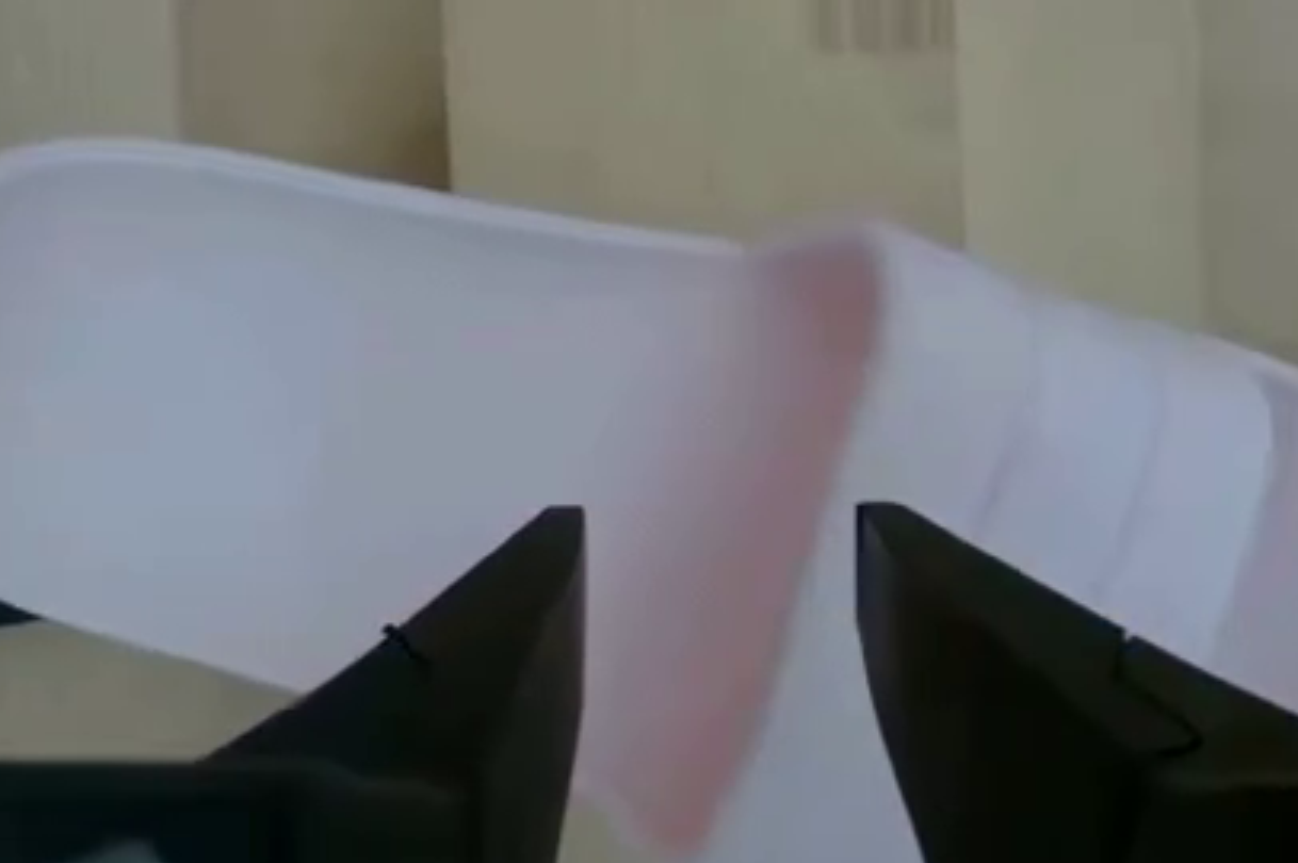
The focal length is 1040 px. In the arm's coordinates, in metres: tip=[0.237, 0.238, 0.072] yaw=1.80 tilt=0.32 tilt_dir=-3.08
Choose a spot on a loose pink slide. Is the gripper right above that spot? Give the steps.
Loose pink slide: at (647, 493)
Where the gripper would land: (666, 472)
Offset right in the picture ≈ -0.003 m
Offset up in the picture ≈ -0.003 m
Picture right, in the arm's axes = (cos(yaw), sin(yaw)) = (cos(1.80), sin(1.80)) = (-0.227, 0.974)
Picture up, in the arm's axes = (-sin(yaw), cos(yaw)) = (-0.974, -0.227)
Move = offset right * picture right + offset up * picture up = -0.003 * (-0.227, 0.974) + (-0.003) * (-0.974, -0.227) = (0.004, -0.002) m
New position = tip + move = (0.237, 0.238) + (0.004, -0.002) = (0.241, 0.236) m
Length of the move = sqrt(0.004^2 + (-0.002)^2) = 0.004 m
Lined up (within 0.02 m)? 0.004 < 0.02, so yes
